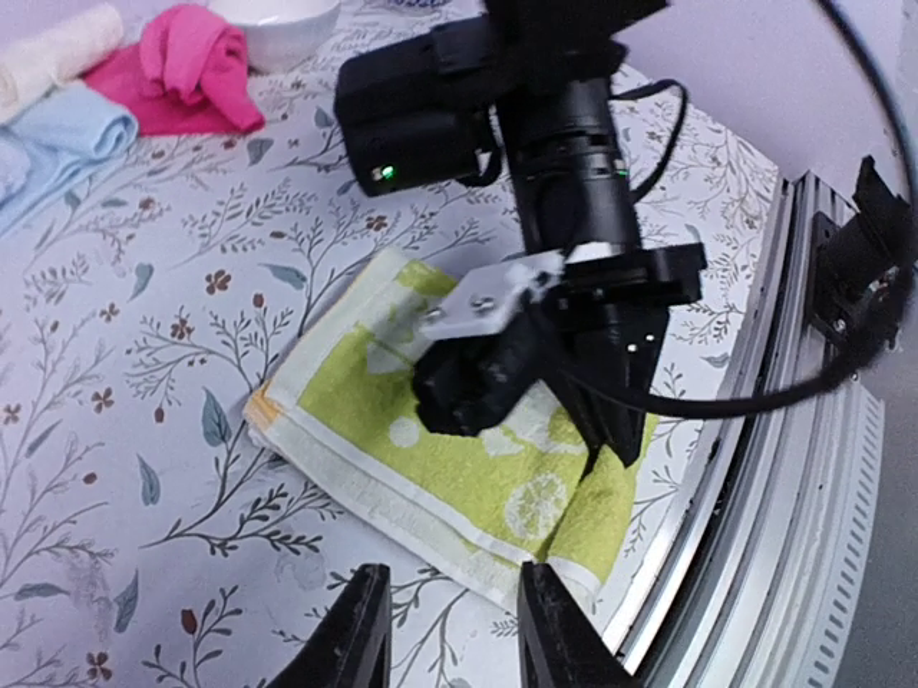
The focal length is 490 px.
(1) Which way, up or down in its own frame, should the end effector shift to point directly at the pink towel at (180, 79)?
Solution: In the tool frame, the vertical direction toward the pink towel at (180, 79) is up.
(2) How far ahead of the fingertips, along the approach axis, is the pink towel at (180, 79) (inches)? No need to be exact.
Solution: Something like 10 in.
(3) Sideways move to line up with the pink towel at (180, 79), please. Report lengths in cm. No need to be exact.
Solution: Just about 18 cm left.
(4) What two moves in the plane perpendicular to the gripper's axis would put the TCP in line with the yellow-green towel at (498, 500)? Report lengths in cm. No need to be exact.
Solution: Move the gripper 2 cm right and 7 cm down.
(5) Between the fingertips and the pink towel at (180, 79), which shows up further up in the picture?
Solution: In the picture, the pink towel at (180, 79) appears further up.
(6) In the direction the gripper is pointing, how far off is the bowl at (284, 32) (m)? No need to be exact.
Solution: About 0.33 m, forward only.
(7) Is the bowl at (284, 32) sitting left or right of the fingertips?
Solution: Left, I think.
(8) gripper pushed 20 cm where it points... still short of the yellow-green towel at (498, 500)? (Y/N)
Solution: N
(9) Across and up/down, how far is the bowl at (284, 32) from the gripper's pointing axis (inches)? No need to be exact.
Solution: The alignment correction needed for the bowl at (284, 32) in the tool frame is 5 in left and 7 in up.
